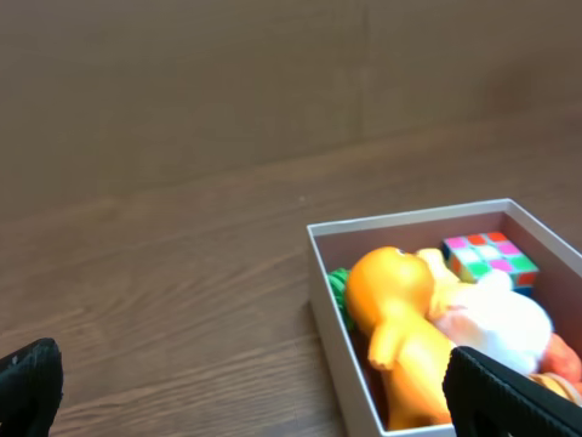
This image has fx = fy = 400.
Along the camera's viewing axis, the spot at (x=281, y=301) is 406 millimeters out.
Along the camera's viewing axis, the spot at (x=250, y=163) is 661 millimeters out.
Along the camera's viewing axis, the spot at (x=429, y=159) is 648 millimeters out.
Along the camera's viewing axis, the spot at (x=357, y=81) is 656 millimeters out.
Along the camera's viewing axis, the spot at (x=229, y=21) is 537 millimeters out.
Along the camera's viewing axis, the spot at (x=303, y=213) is 540 millimeters out.
